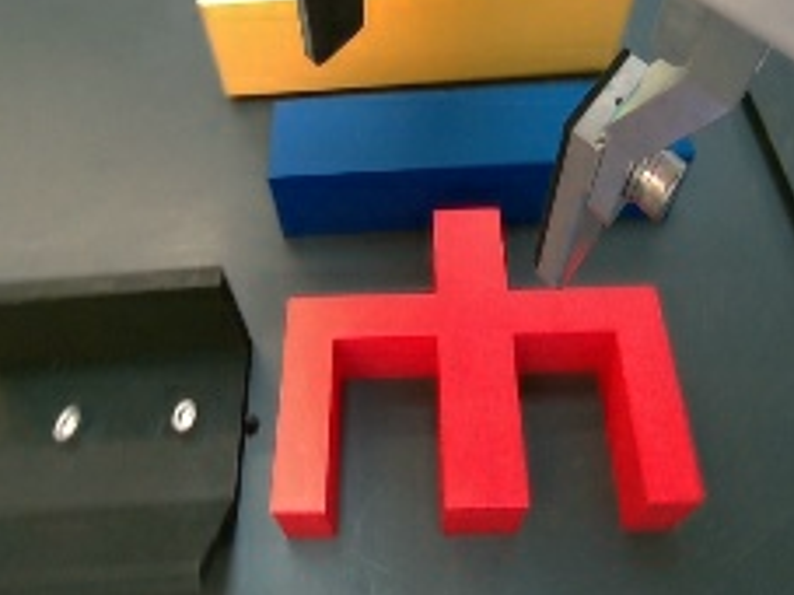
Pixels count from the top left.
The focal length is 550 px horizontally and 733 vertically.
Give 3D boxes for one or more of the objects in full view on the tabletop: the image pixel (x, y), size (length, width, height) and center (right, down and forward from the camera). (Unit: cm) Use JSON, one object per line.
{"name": "red plastic block", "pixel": [473, 334], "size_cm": [15.5, 10.0, 3.0], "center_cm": [3.2, 1.7, 23.4]}

